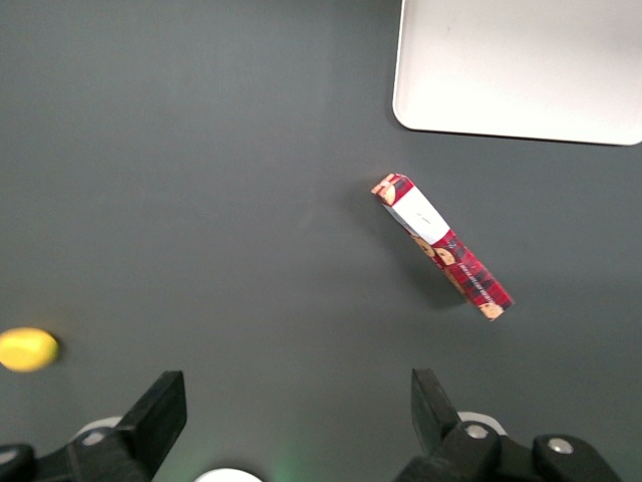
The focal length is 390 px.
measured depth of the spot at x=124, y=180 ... 56.0 centimetres.
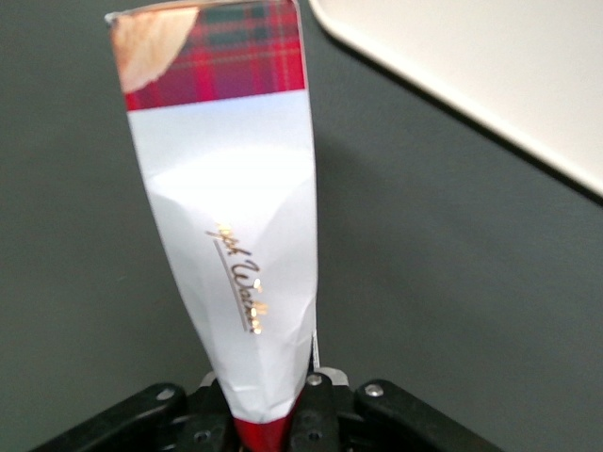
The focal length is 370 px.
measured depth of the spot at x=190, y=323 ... 22.9 centimetres.
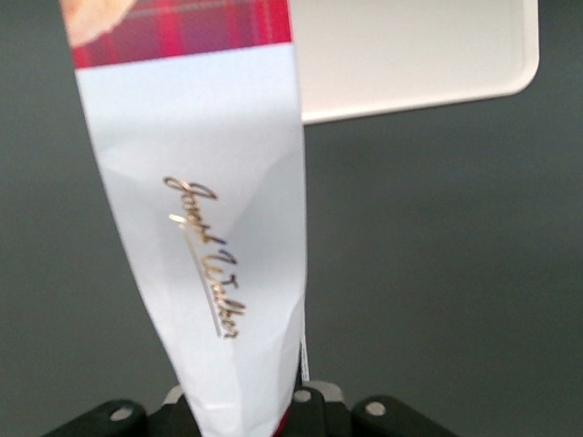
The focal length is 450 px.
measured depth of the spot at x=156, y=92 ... 8.0 centimetres.
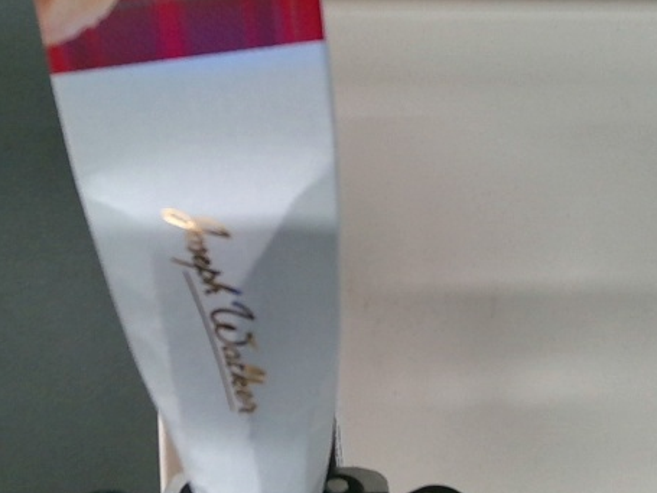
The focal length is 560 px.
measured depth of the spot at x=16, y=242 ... 23.3 centimetres.
